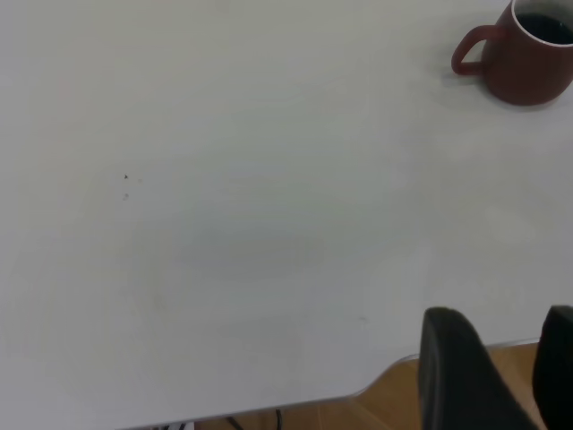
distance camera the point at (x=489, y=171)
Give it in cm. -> 54.1 cm.
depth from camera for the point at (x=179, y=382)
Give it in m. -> 0.456 m.
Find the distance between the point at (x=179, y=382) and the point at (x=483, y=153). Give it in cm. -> 36.0 cm.
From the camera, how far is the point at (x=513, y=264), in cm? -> 49.9 cm.
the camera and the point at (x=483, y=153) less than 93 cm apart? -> Yes.
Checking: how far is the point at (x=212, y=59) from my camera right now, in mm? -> 605 mm.
